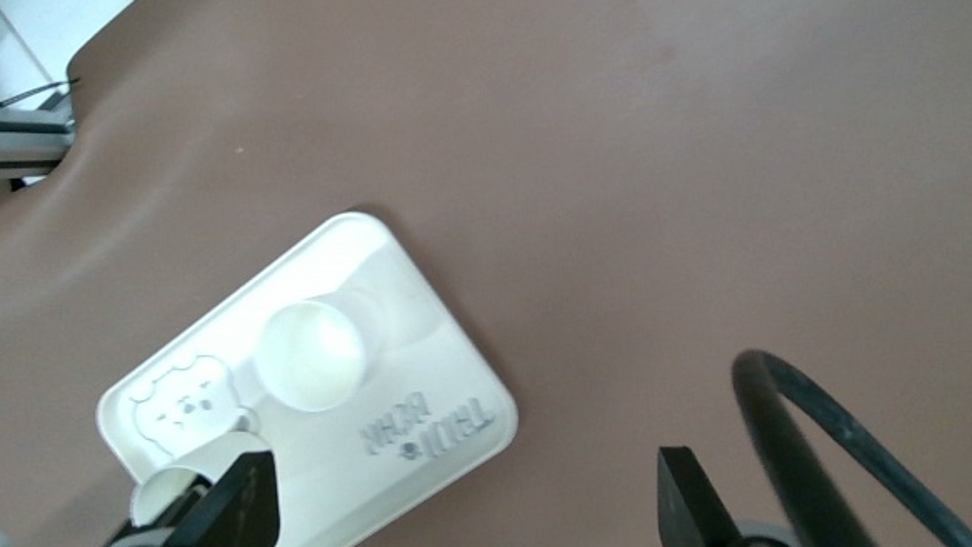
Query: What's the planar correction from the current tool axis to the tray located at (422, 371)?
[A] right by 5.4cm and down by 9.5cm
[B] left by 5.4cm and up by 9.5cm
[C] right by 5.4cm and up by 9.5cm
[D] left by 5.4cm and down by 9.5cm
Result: D
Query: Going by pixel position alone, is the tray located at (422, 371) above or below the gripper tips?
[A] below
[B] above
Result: B
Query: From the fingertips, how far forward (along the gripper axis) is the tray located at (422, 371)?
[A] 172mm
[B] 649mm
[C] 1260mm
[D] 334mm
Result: D
